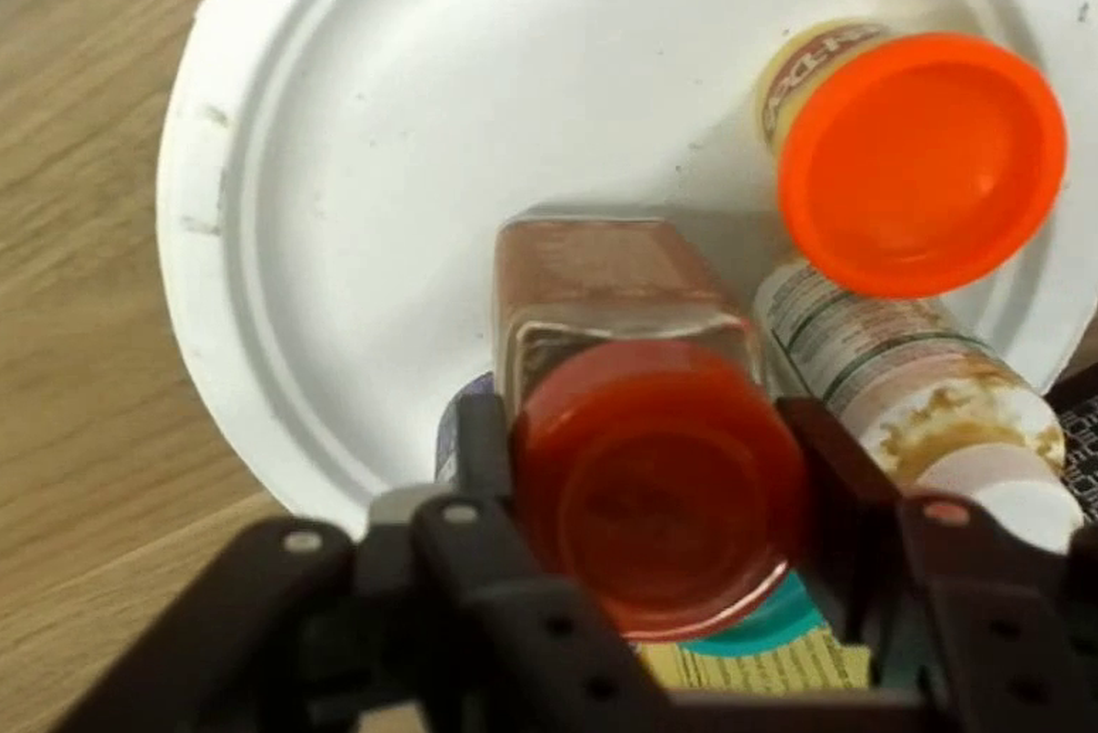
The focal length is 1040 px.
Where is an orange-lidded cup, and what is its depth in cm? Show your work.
Location: (915, 165)
Opposite edges: (771, 151), (1064, 177)
Size in the image = √((1064 − 771)² + (177 − 151)²) = 294 px
True size ≈ 5.3 cm
Depth = focal length × true size ÷ size in the image = 1040 × 5.3 ÷ 294 = 18.7 cm
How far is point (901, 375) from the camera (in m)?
0.195
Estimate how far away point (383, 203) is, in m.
0.252
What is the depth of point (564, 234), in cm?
21.3
